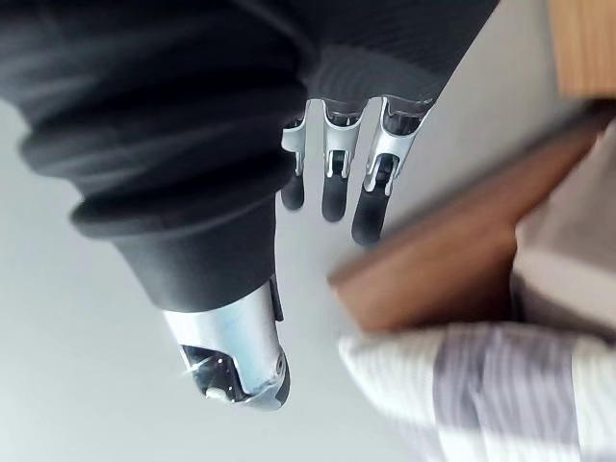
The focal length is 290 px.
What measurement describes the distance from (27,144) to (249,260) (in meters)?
0.043

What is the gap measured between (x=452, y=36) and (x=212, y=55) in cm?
5.3

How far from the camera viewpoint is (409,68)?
0.070 metres

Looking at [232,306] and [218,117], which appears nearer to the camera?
[218,117]

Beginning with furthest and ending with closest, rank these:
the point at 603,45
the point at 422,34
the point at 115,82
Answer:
the point at 603,45 → the point at 422,34 → the point at 115,82

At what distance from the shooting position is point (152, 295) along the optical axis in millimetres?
68

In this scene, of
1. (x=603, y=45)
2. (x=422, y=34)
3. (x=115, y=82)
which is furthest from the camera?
(x=603, y=45)

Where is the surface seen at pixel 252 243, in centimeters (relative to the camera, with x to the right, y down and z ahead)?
(-1.0, 0.0, 6.4)

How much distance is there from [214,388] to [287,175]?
0.207 feet

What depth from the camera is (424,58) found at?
67mm

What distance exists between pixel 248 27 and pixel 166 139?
0.021 meters

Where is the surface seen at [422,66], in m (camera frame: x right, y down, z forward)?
(0.030, -0.043, 0.070)

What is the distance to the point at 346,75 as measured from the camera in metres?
0.069

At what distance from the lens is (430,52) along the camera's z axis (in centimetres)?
6.5

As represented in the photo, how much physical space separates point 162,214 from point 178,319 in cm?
3.1

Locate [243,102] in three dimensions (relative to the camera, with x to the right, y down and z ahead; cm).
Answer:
(-0.9, -2.3, 4.7)

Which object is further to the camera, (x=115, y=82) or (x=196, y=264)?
(x=196, y=264)

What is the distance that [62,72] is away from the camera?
38 mm

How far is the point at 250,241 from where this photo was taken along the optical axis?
0.063m

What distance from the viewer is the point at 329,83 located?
70 mm

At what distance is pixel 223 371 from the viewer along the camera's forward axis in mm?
80

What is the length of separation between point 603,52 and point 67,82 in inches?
10.79

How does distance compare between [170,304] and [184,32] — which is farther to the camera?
[170,304]
